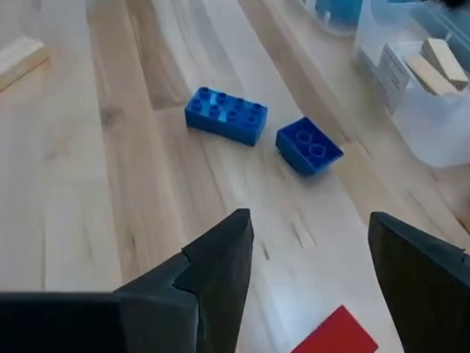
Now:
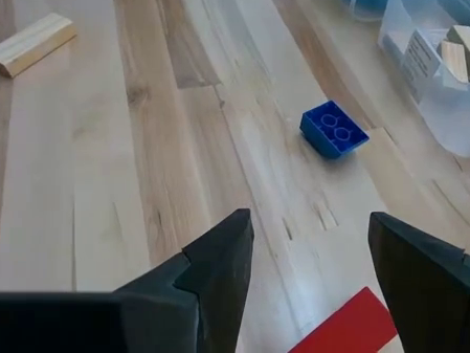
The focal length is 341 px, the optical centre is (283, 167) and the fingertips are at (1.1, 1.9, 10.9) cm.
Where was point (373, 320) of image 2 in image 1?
[350, 337]
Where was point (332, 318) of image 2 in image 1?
[311, 337]
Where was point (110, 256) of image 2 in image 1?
[82, 281]
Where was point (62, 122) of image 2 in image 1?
[33, 147]
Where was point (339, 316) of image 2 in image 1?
[318, 335]
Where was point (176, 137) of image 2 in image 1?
[150, 160]
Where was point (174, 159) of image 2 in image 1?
[148, 182]
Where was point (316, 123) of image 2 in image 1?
[291, 140]
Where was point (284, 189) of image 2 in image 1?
[260, 208]
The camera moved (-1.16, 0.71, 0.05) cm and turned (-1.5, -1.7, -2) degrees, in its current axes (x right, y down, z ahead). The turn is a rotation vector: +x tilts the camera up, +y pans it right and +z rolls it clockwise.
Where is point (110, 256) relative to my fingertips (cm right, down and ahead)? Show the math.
Match in image 1: (82, 281)
Lens distortion: small
Without the rotation = (82, 281) rotated by (1.5, 1.7, 2) degrees = (93, 263)
Disparity in x = 93 - 110 = -17 px
Pixels from centre = 93 - 283 = -190 px
Depth = (focal length * move right - pixels from centre * move ahead) / disparity = (341 * (-1.16) - (-190) * 0.05) / (-17) = (-395.56 - (-9.5)) / (-17) = -386.06 / (-17) = 22.7 cm
Right of the camera = (x - centre x) * depth / focal length = (110 - 283) * 22.7 / 341 = -11.5 cm
Down from the camera = (y - centre y) * depth / focal length = (256 - 167) * 22.7 / 341 = 5.9 cm
From the fingertips = (right, down, depth) - fingertips = (-11.5, 5.9, 22.7) - (1.1, 1.9, 10.9) = (-12.6, 4.0, 11.8) cm
Between the fingers? no
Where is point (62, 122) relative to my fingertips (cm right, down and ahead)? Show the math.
Match in image 1: (33, 147)
Lens distortion: small, but the parallax is too slight for a reliable depth
Depth by eye: about 27.1 cm
Right of the camera: about -17.8 cm
Down from the camera: about -3.7 cm
From the fingertips = (right, down, depth) - fingertips = (-17.8, -3.7, 27.1) - (1.1, 1.9, 10.9) = (-18.9, -5.6, 16.2) cm
Between the fingers? no
